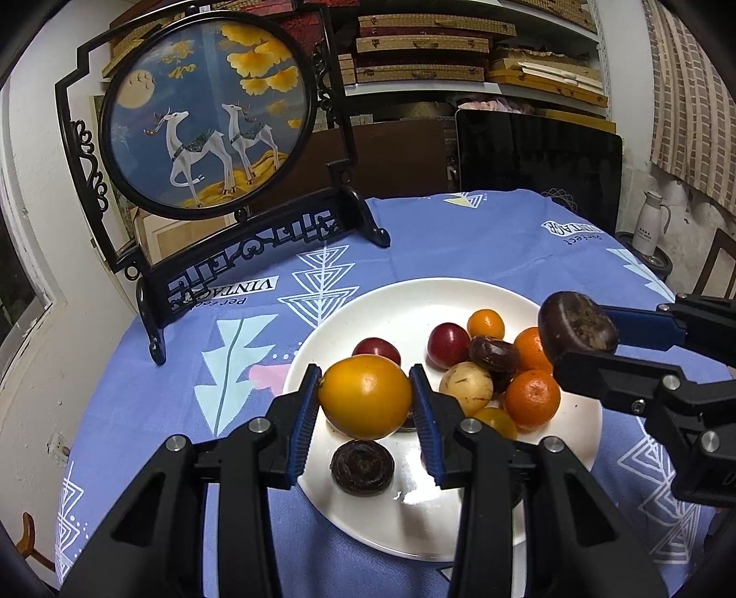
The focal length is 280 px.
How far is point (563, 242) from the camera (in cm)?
36.9
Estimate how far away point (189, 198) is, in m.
0.30
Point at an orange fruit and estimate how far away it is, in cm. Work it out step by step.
Pixel: (364, 393)
Edge pixels: (325, 416), (406, 377)
Span in pixels = √((406 - 325)² + (416 - 377)²) = 90 px
Real span ≈ 3.5 cm
Depth = focal length · real span / span in pixels = 280 · 3.5 / 90 = 10.9 cm
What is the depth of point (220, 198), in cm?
32.7
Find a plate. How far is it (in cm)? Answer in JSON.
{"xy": [412, 520], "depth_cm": 14.2}
